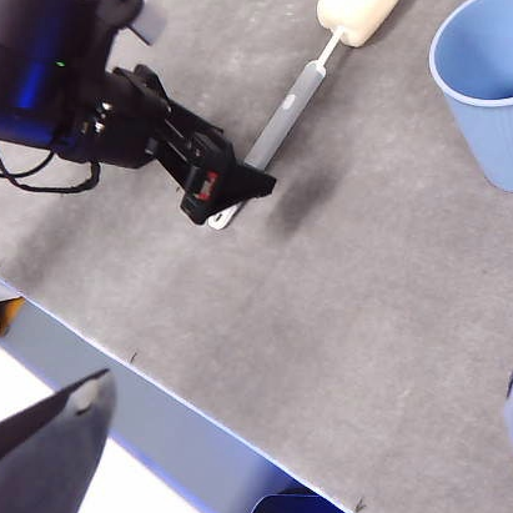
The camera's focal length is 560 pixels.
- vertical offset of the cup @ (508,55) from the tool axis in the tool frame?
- It's 7.3 cm up in the gripper's frame.
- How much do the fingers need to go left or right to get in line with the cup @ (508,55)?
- Approximately 12.0 cm to the right.
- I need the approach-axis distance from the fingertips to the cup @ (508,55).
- Roughly 25.9 cm ahead of the tips.
